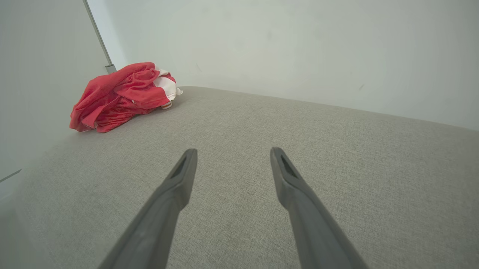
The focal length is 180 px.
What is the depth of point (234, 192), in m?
0.220
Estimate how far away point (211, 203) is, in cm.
21.4
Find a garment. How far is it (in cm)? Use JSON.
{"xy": [124, 93], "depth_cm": 38.1}
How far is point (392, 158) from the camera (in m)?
0.232
